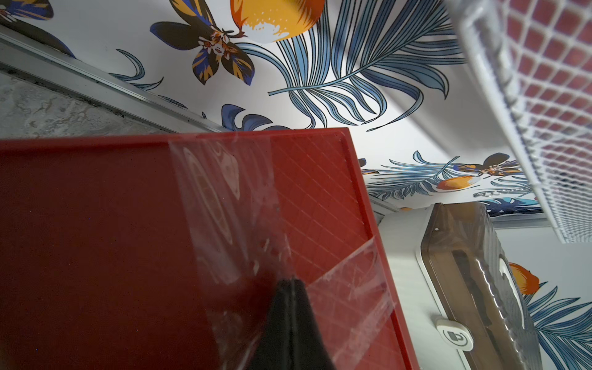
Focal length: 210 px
The spot at (x=67, y=104) sits 8 inches from the camera.
The depth of the spot at (x=67, y=83) is 9 inches.
The distance from the spot at (x=448, y=286) to the spot at (x=408, y=314) is 5 inches.
The distance from the camera to the spot at (x=398, y=23) is 7 inches.
Judging by eye, the spot at (x=317, y=47) is 8 inches from the camera.
The camera's distance to the spot at (x=448, y=286) is greater than its distance to the spot at (x=132, y=62) by 5 inches.
